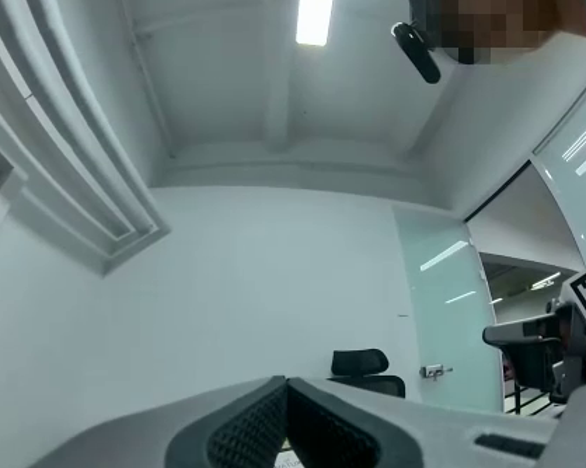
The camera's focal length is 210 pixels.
Out of the point at x=328, y=146 and the point at x=389, y=286, closest to the camera is the point at x=389, y=286.
Of the two, the point at x=174, y=174 and the point at x=210, y=285, the farther is the point at x=174, y=174.
The z-distance from the camera to the point at x=468, y=353 is 1.19 metres.
Measured from the camera, the farther of the point at x=275, y=126 and the point at x=135, y=407 is the point at x=275, y=126.
From the point at x=275, y=126 to the point at x=135, y=407 it is 2.68 metres.
